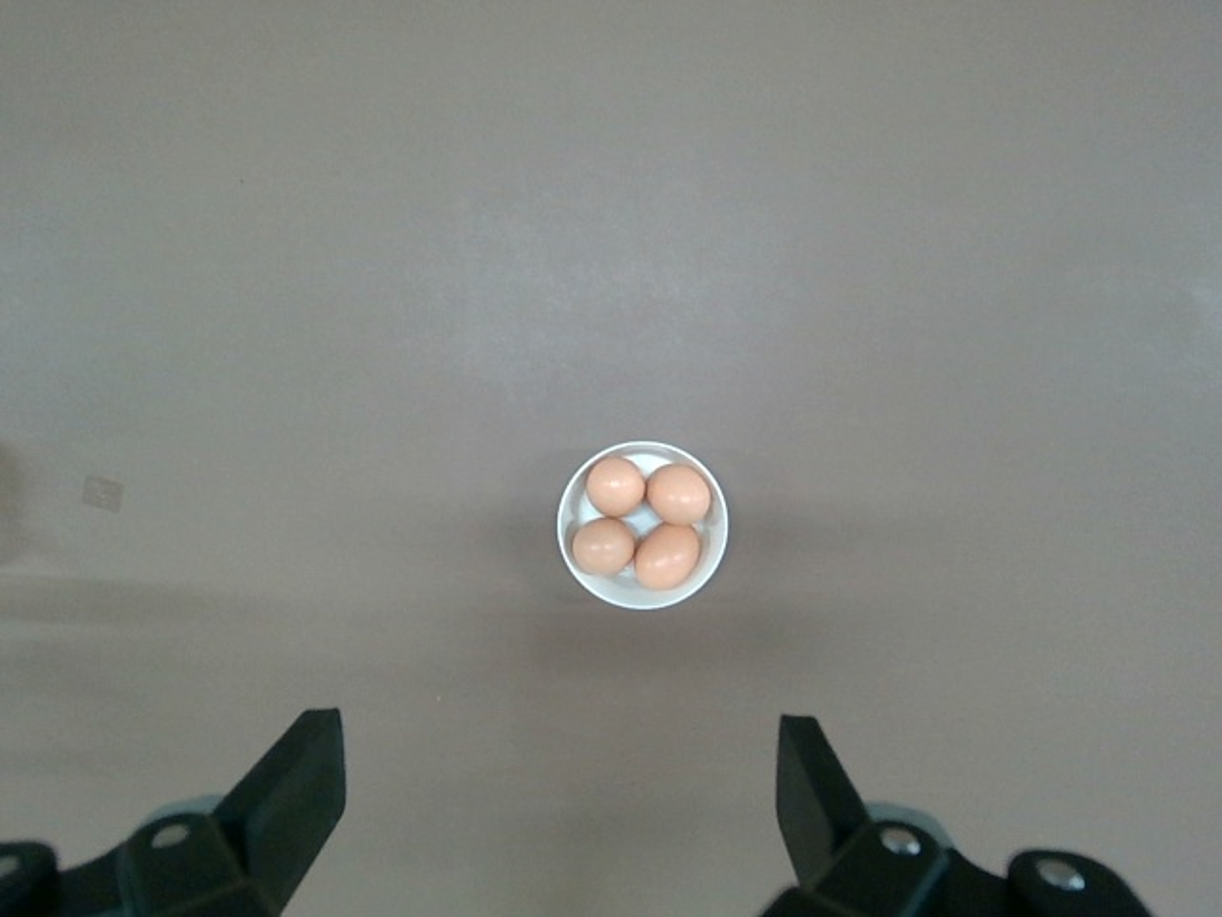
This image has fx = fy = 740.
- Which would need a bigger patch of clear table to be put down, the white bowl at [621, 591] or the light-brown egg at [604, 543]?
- The white bowl
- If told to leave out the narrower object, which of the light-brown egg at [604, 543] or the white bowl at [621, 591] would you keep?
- The white bowl
